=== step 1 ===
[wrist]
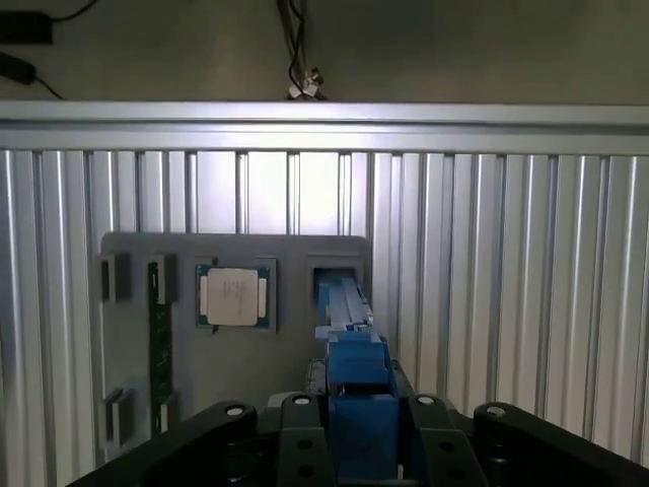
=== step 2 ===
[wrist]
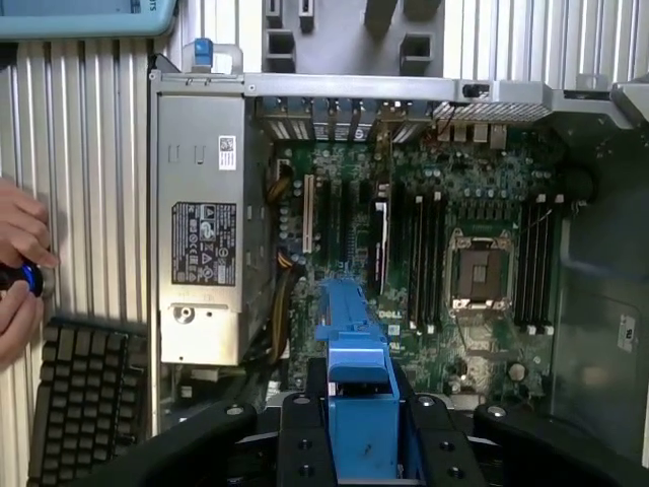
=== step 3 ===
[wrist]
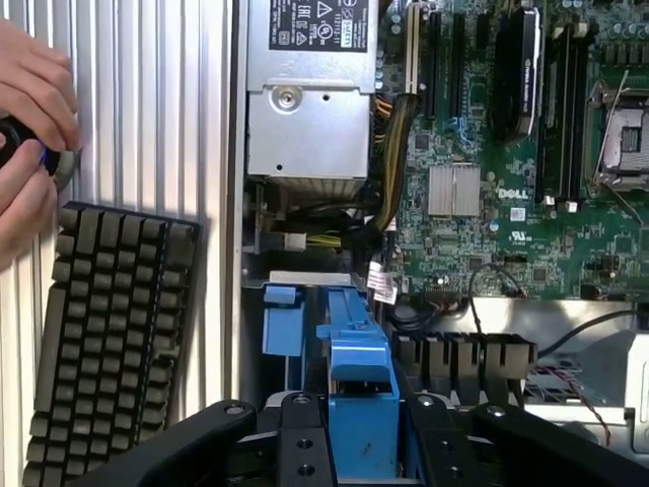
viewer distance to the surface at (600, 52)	35 cm
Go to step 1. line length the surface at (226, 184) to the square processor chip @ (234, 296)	9 cm
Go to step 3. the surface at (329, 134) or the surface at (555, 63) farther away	The surface at (555, 63)
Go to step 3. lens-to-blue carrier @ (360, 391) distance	12 cm
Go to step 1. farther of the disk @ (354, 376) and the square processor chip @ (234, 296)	The square processor chip
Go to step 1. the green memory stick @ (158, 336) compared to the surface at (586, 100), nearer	The green memory stick @ (158, 336)
